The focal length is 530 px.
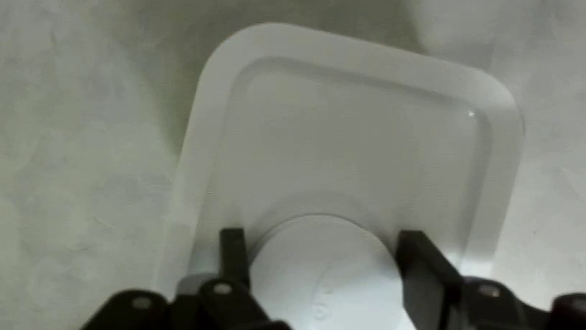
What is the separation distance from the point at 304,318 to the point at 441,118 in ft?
0.264

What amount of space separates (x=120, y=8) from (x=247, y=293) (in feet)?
1.051

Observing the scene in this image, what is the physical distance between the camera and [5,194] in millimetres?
413

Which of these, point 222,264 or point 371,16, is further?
point 371,16

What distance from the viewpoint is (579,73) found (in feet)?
1.095

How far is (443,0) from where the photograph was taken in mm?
345

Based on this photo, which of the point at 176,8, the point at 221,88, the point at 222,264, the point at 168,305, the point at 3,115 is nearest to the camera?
the point at 168,305

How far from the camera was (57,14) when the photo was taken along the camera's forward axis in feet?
1.288

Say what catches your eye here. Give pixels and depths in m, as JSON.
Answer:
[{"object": "round white button", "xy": [327, 286], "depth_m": 0.167}]

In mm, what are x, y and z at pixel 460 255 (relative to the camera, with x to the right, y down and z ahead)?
(55, 30, 181)

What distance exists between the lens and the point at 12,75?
0.403 metres

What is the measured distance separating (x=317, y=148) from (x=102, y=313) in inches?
3.68

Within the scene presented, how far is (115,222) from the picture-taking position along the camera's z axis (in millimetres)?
396

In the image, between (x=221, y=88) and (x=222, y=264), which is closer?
(x=222, y=264)

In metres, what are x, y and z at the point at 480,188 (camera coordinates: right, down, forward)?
(0.061, 0.008, 0.182)

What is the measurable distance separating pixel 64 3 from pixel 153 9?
0.241 feet

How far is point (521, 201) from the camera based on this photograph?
0.343 metres

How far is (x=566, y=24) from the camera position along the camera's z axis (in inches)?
13.15
